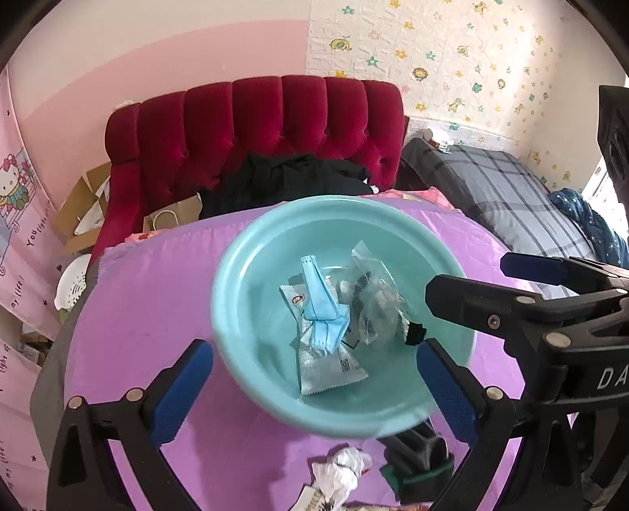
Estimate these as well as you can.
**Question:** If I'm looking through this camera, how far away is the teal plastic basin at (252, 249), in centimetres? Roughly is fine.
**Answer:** Around 27 centimetres.

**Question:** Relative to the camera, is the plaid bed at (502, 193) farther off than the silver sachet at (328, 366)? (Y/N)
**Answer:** Y

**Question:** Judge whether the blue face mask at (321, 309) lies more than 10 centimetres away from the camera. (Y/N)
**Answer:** Y

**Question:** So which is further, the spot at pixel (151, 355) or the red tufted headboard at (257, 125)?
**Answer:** The red tufted headboard at (257, 125) is the farther one.

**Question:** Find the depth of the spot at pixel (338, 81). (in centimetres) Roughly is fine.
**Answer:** Somewhere near 83 centimetres.

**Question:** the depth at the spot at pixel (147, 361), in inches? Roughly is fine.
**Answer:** Approximately 9 inches.

